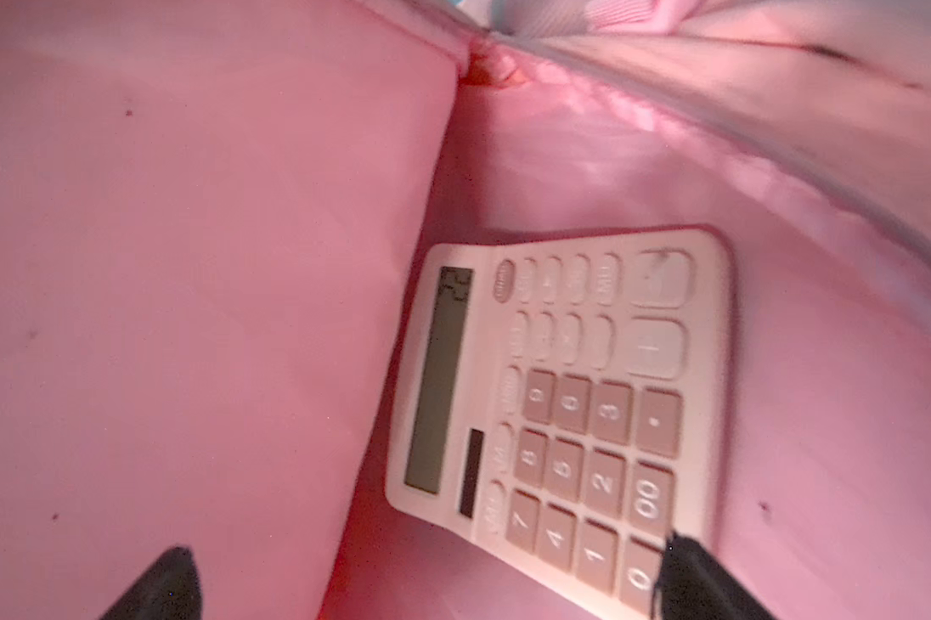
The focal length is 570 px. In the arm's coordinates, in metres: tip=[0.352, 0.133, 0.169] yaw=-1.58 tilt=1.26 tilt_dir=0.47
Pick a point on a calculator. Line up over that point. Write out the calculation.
Calculator: pixel (562, 373)
Spot straight below the gripper: (738, 581)
Error right in the picture ≈ -0.045 m
Error up in the picture ≈ 0.062 m
Picture right, in the arm's axes = (cos(yaw), sin(yaw)) = (cos(-1.58), sin(-1.58)) = (-0.009, -1.000)
Picture up, in the arm's axes = (-sin(yaw), cos(yaw)) = (1.000, -0.009)
Move = error right × picture right + error up × picture up = -0.045 × (-0.009, -1.000) + 0.062 × (1.000, -0.009) = (0.062, 0.044) m
New position = tip + move = (0.352, 0.133) + (0.062, 0.044) = (0.414, 0.177) m
Distance to move = √(0.062² + 0.044²) = 0.076 m
Lined up already (within 0.02 m)? 0.076 ≥ 0.02, so no
